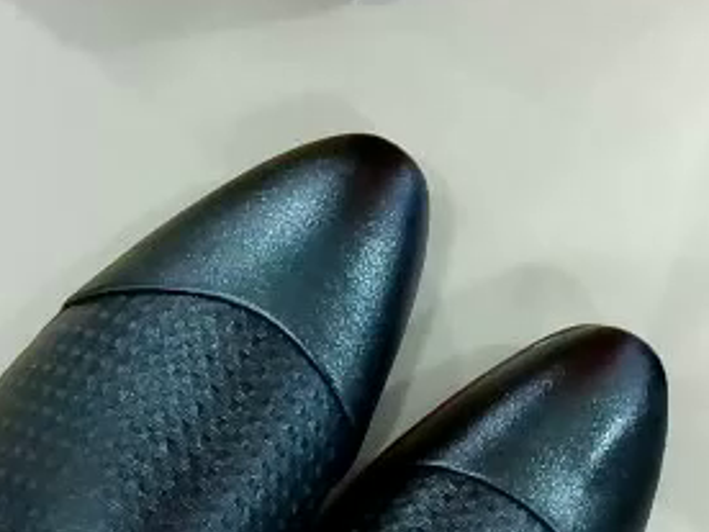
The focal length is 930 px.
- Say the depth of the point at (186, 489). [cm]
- 18.5 centimetres
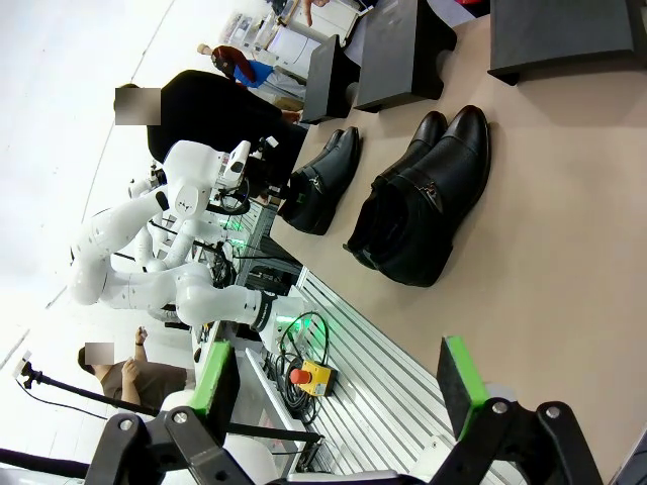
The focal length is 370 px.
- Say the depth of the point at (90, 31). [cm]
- 331.4 centimetres
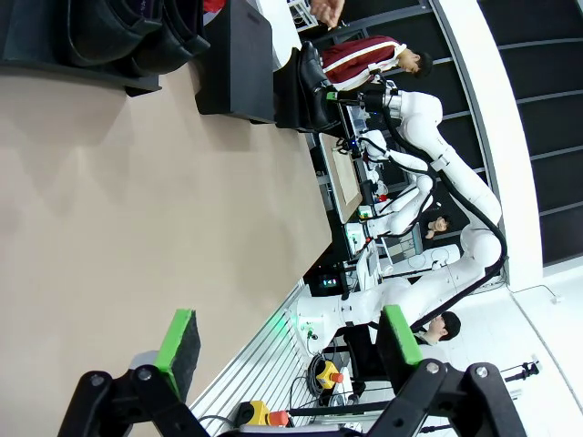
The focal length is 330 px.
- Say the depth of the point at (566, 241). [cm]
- 397.2 centimetres
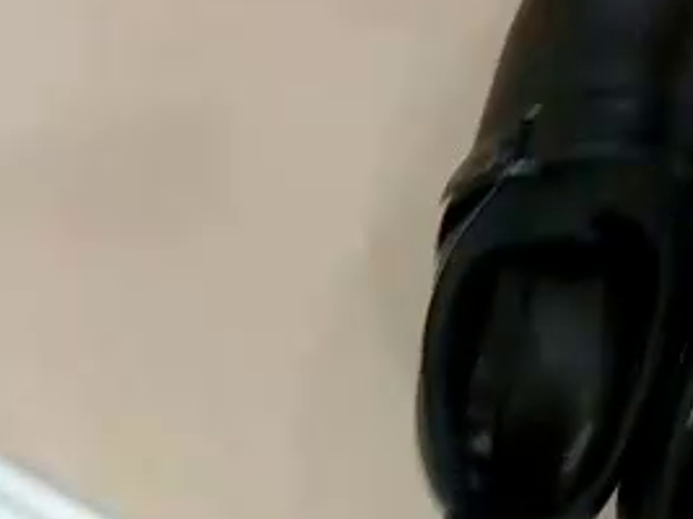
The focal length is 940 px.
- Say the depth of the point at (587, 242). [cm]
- 25.1 centimetres
